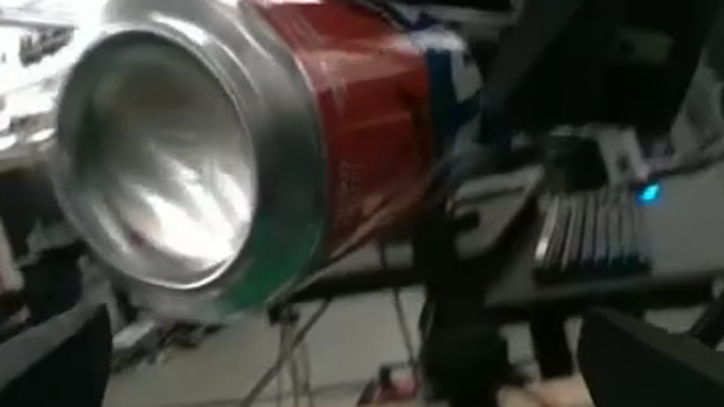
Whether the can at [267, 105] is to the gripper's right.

no

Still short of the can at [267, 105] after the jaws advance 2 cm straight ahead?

no

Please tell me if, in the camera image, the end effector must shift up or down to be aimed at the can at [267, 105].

Head up to aim at the can at [267, 105].

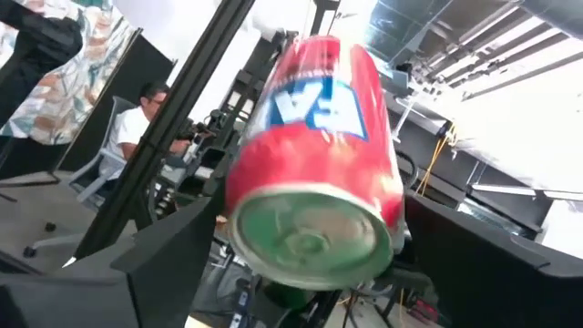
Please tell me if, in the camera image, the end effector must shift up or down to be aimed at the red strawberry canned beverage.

Head up to aim at the red strawberry canned beverage.

